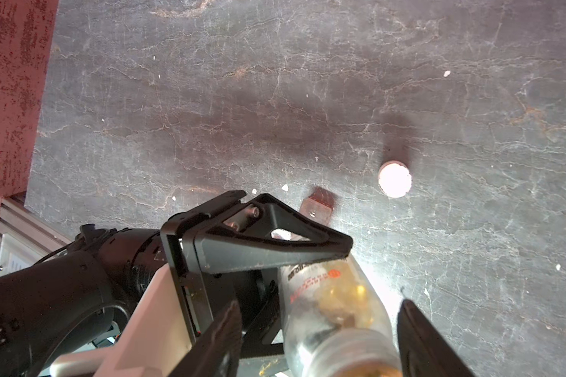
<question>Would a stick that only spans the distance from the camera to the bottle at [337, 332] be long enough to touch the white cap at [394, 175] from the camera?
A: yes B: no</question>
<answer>B</answer>
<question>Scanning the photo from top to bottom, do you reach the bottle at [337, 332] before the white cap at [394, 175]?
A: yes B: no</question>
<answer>B</answer>
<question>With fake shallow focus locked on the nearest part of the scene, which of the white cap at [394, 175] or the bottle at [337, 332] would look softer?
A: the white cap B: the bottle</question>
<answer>A</answer>
